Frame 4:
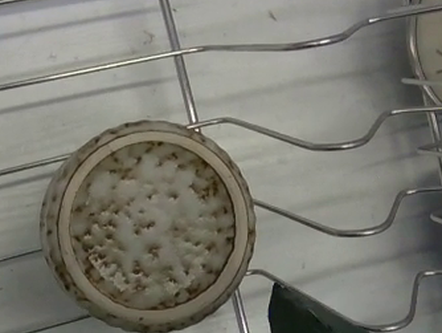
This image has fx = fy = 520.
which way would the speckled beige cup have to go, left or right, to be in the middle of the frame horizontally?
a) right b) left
a
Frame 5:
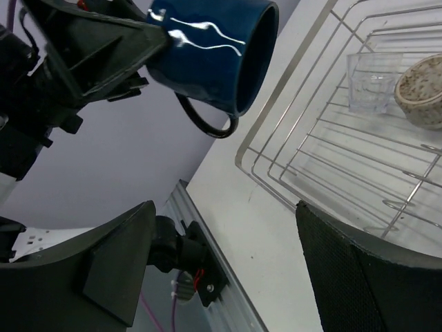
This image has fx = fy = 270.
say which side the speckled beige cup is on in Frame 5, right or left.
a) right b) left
a
